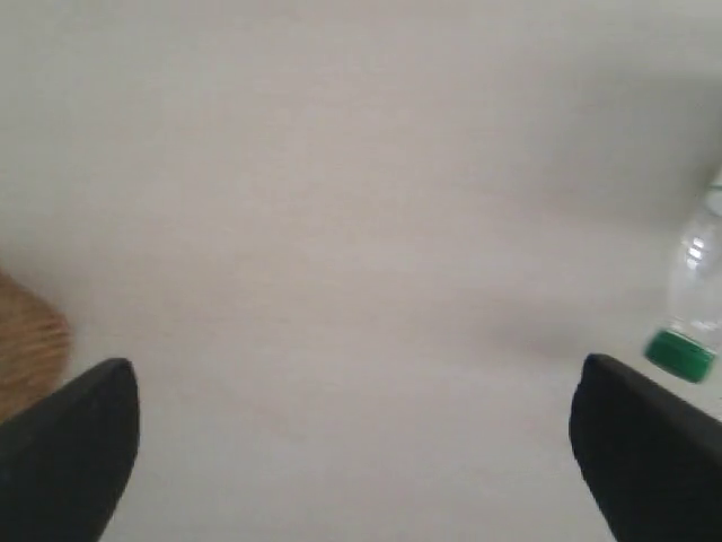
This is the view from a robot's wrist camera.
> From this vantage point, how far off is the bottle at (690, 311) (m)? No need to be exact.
That's 0.33 metres.
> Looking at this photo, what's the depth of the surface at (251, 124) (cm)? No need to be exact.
About 39 centimetres from the camera.
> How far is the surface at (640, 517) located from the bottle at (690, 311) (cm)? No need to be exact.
28 centimetres or so.
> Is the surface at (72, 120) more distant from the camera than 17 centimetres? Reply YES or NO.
YES
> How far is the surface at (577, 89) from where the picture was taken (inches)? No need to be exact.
That's 14 inches.
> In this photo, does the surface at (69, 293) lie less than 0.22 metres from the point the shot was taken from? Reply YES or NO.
NO
